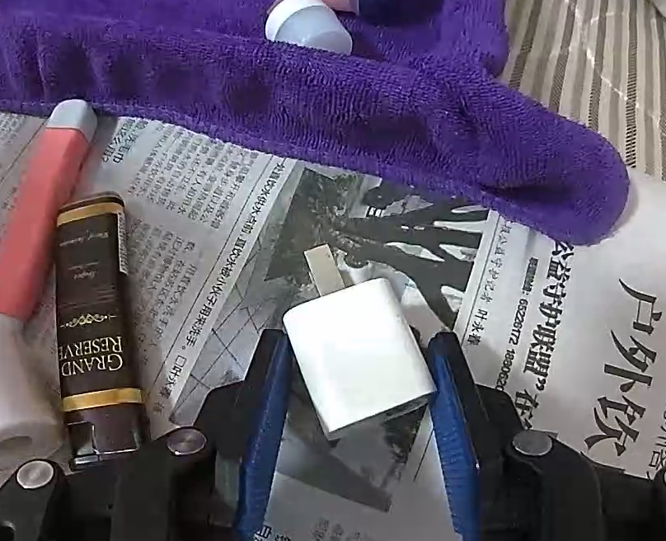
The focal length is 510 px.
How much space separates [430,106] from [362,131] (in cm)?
2.2

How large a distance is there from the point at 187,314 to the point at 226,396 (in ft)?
0.147

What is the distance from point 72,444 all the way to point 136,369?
27 mm

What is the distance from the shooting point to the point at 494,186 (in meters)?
0.134

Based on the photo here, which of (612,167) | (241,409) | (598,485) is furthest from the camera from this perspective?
(612,167)

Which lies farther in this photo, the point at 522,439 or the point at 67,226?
the point at 67,226

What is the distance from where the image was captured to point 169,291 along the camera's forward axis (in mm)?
138

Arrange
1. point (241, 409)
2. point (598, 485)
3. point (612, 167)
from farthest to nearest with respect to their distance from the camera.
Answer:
point (612, 167), point (241, 409), point (598, 485)

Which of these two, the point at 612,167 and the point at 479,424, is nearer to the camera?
the point at 479,424

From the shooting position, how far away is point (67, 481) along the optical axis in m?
0.073

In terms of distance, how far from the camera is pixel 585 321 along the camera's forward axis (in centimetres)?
12.9

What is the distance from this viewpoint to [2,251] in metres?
0.131

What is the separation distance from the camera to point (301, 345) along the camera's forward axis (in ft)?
0.363

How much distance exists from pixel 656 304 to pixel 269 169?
0.408 feet

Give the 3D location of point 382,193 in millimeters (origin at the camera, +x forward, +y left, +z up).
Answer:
(147, -14, 23)

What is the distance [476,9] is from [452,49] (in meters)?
0.025

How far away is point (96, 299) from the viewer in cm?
12.5

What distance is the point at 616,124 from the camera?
0.161 meters

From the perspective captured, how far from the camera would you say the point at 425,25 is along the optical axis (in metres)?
0.171

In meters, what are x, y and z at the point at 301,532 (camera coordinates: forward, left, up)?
(0.112, 0.008, -0.064)

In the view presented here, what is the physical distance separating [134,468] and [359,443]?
63mm

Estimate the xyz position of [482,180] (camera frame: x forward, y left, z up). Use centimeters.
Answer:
(13.3, -4.1, 2.4)

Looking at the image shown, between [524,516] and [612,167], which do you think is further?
[612,167]
